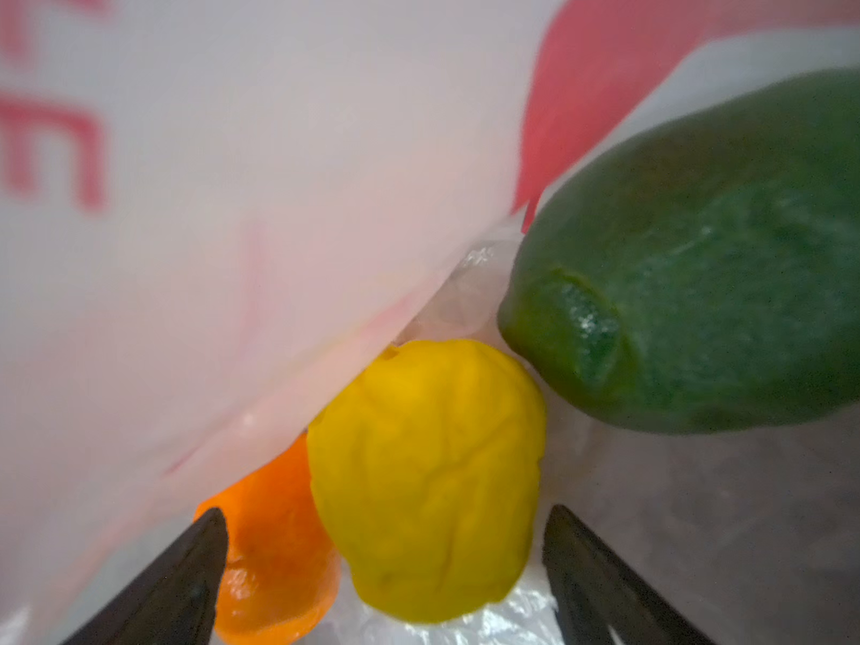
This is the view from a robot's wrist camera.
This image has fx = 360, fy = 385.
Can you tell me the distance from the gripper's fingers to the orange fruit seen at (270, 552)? 40 mm
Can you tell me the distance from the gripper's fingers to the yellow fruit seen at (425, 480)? 21 mm
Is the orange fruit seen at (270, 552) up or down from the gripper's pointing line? down
